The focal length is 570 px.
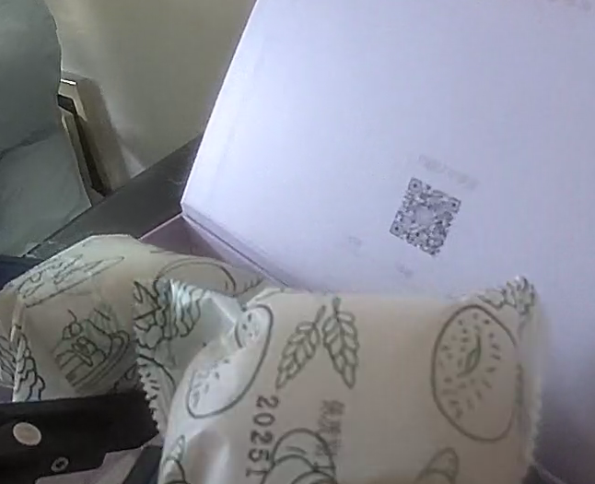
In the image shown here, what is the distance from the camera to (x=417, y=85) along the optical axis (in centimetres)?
16.8

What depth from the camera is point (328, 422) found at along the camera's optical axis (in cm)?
8.8

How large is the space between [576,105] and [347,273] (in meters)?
0.09

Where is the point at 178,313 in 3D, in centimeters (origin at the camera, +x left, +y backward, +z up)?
(3.0, -13.7, -1.7)

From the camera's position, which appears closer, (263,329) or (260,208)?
(263,329)

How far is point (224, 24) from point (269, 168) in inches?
14.36

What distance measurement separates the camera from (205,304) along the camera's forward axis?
0.13 meters

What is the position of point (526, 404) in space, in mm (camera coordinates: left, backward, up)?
(-42, -96, -30)

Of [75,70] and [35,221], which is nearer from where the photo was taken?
[35,221]

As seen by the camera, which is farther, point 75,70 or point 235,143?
point 75,70

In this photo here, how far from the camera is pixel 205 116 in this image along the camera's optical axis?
0.62 metres

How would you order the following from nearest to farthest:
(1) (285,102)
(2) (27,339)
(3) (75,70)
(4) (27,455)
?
(4) (27,455)
(2) (27,339)
(1) (285,102)
(3) (75,70)

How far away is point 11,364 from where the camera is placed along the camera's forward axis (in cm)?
13.5

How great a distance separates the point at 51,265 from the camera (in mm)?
147

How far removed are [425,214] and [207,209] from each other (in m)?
0.10

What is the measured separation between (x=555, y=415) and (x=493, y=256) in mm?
47

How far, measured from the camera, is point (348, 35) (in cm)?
18.6

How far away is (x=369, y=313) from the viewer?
0.10 metres

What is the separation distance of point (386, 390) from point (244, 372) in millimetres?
25

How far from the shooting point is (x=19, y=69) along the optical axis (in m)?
0.67

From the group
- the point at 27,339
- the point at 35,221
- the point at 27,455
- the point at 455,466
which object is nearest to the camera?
the point at 455,466

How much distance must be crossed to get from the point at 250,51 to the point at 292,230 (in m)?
0.08

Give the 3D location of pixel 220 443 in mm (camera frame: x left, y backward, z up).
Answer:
(13, -90, -33)
